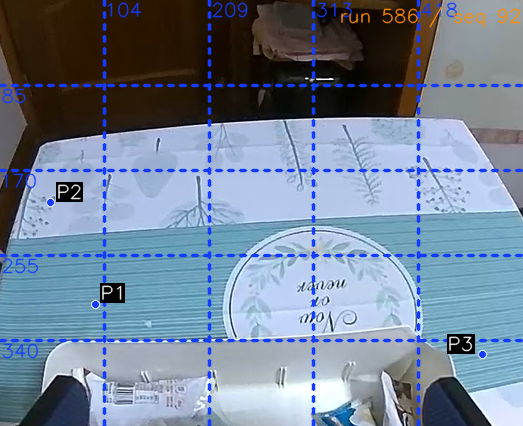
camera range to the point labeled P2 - 53.7 centimetres
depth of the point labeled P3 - 40.1 centimetres
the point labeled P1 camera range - 43.8 centimetres
